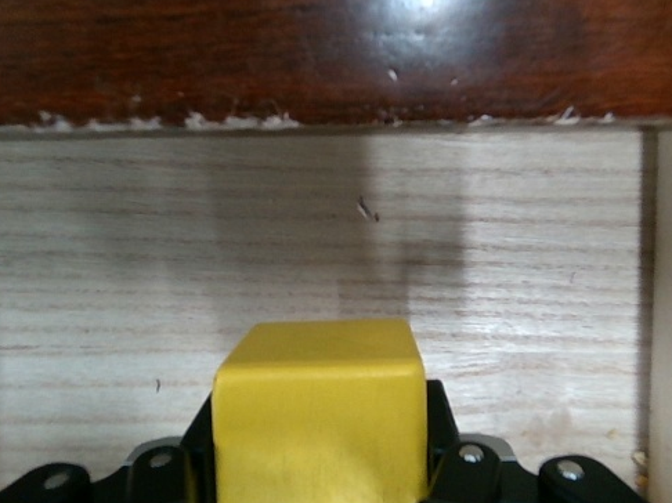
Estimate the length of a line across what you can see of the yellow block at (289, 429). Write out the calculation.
Actual size ≈ 5.0 cm
Edges: (213, 429), (425, 429)
Size in pixels = 425 − 213 = 212 px
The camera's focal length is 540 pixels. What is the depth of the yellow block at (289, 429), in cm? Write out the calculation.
Distance = focal length × actual size ÷ size in pixels = 540 × 5.0 ÷ 212 = 12.7 cm
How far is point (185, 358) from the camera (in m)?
0.193
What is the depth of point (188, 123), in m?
0.103
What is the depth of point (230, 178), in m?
0.193
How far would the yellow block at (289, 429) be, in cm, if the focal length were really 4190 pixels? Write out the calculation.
Distance = focal length × actual size ÷ size in pixels = 4190 × 5.0 ÷ 212 = 98.8 cm
